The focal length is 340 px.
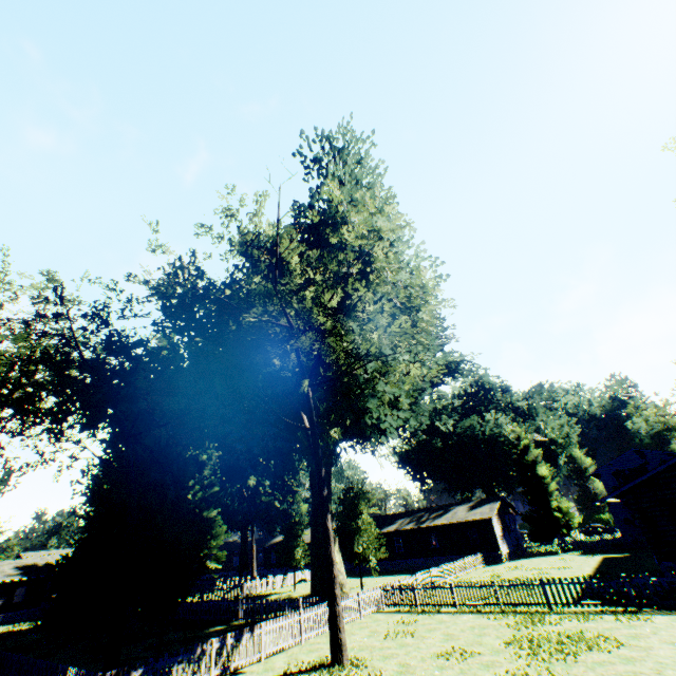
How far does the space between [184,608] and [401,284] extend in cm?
3168

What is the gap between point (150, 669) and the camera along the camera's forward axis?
11.7 meters

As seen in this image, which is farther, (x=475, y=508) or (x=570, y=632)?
(x=475, y=508)

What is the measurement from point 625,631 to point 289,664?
1304 cm

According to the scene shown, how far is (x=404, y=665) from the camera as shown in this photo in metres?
12.2

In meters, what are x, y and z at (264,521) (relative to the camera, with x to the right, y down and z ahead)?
(-13.00, 32.45, 59.84)

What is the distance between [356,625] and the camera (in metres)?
18.5

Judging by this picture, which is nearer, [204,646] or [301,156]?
[204,646]

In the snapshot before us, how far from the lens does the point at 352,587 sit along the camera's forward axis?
33531mm

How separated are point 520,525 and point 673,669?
7703 centimetres

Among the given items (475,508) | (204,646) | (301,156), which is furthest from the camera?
(475,508)

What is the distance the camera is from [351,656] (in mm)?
13789

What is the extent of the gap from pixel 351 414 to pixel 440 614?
11.9 m

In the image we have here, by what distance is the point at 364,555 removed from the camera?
2561cm

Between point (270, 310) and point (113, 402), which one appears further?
point (113, 402)

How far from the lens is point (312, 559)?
93.5 ft

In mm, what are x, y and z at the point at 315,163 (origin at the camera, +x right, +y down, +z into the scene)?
(-1883, -14497, 28031)

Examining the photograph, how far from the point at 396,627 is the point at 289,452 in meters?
15.2

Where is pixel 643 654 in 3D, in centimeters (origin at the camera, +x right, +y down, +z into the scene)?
(960, 993, 1061)

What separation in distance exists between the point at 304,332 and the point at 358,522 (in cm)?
1736

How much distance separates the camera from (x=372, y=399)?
842 inches

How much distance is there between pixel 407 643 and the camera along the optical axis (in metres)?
14.5

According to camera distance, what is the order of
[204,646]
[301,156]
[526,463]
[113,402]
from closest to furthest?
[204,646], [113,402], [301,156], [526,463]
